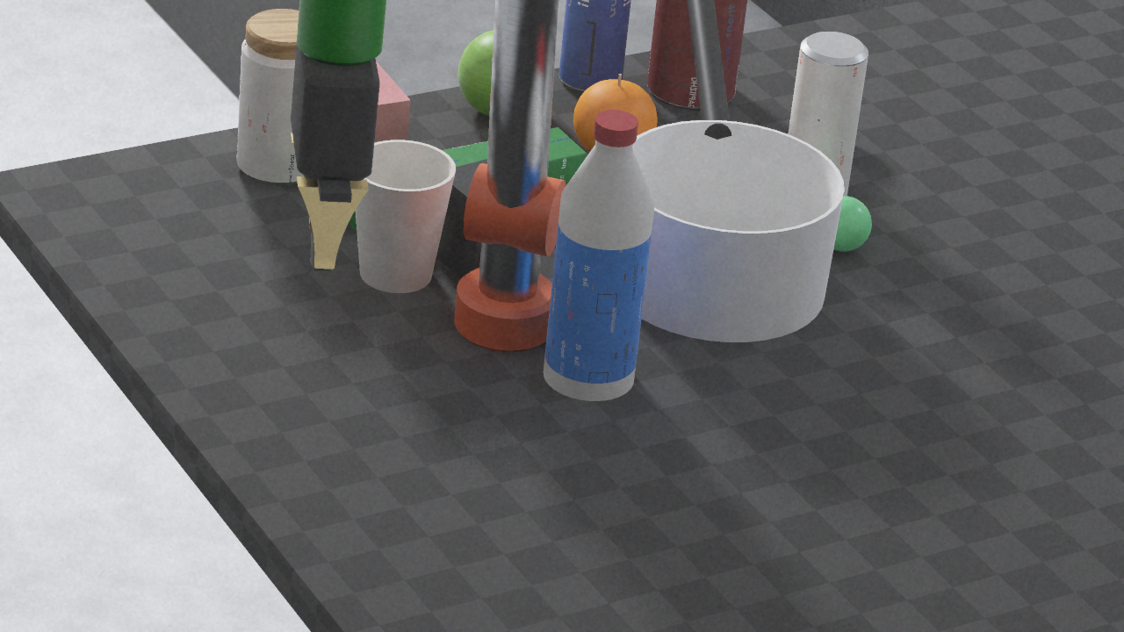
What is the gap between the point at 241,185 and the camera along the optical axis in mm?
2677

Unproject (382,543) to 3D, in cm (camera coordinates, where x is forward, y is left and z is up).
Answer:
(228.9, 11.9, -15.1)

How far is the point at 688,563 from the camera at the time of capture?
230.1cm

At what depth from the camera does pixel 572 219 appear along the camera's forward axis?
7.852 feet

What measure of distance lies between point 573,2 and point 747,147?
25.6 centimetres

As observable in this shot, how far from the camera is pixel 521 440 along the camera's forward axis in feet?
7.903

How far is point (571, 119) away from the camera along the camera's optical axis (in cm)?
281.5

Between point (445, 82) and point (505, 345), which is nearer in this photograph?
point (505, 345)

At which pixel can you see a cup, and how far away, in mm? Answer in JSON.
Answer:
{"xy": [403, 214], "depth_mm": 2515}

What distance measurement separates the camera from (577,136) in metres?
2.758

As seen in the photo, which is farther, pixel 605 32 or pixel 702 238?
pixel 605 32

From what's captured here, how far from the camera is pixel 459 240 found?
2.575m

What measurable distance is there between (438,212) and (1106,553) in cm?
54.9

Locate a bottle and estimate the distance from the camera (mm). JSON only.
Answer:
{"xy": [600, 268], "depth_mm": 2401}

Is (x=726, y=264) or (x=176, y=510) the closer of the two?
(x=726, y=264)

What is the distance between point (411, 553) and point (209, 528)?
1366mm

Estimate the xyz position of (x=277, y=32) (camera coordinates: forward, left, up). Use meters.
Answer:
(2.626, 0.217, 0.216)

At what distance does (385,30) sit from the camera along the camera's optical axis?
462.6cm

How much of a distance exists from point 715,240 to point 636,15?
2262 millimetres
